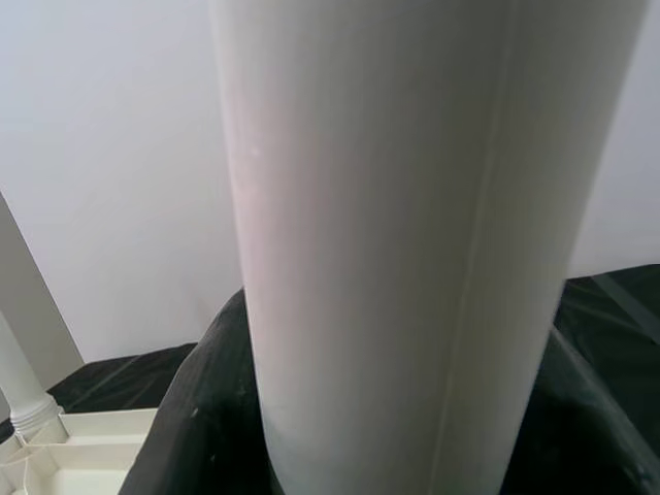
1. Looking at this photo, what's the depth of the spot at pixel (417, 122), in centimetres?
around 4.4 cm
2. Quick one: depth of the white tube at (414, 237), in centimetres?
around 4.9 cm
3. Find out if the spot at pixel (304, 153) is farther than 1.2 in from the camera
yes
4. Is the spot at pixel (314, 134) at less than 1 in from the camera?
no
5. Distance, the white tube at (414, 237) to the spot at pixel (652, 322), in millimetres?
around 530 mm
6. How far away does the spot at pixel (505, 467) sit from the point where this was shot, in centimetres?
around 6.3 cm
